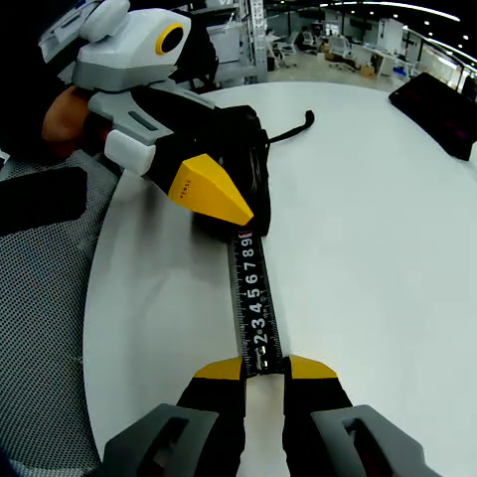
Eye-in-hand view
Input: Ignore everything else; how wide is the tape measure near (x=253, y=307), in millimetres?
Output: 23 millimetres
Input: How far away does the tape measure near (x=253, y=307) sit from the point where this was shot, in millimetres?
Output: 119 millimetres
